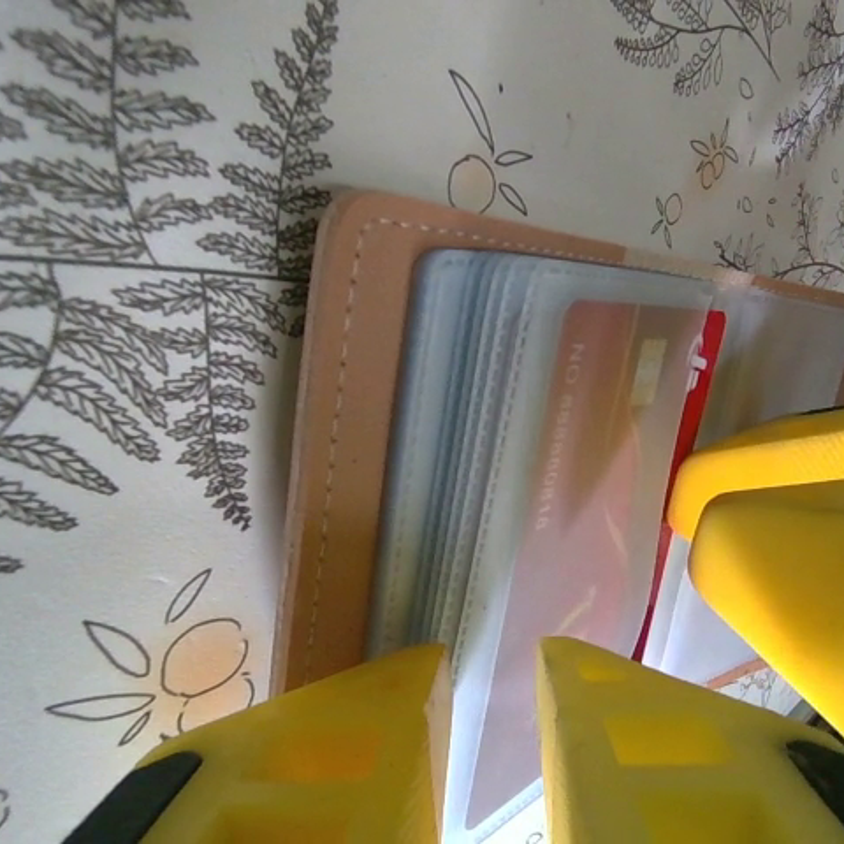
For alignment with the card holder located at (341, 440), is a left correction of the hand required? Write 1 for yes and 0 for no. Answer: 1
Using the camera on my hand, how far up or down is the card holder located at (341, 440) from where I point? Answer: 3.6 cm up
